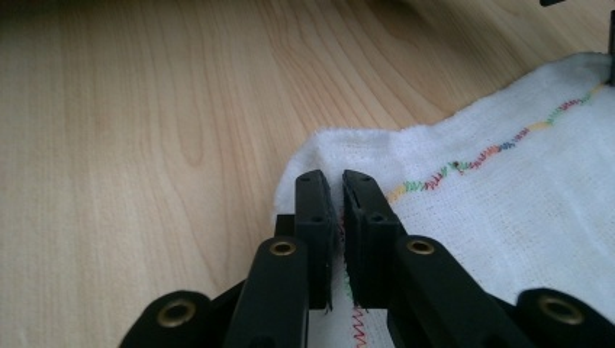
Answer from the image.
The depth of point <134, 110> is 12.9cm.
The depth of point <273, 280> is 6.1cm.
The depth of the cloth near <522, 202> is 12.7cm.
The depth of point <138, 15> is 15.1cm.
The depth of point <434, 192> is 11.8cm.
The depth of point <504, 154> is 14.0cm.
